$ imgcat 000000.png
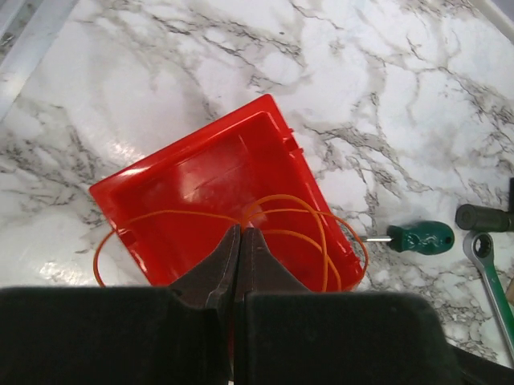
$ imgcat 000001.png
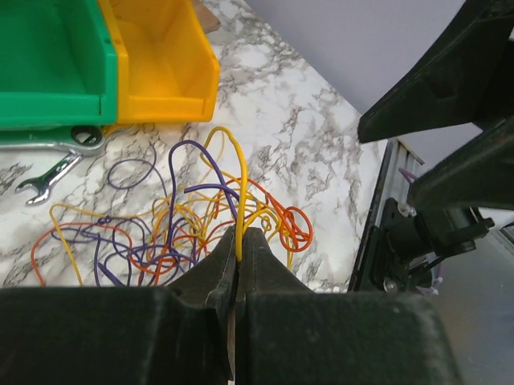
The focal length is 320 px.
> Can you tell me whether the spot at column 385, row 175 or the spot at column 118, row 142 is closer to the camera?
The spot at column 118, row 142
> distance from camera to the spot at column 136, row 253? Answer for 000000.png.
Approx. 0.176 metres
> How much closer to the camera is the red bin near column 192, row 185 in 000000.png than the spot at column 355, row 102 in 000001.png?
0.456 metres
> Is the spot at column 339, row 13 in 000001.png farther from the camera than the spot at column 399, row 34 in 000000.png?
Yes
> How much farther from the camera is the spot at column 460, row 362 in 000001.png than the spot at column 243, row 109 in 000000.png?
0.297 metres
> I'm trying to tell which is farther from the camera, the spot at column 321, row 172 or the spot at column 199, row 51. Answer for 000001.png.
The spot at column 321, row 172
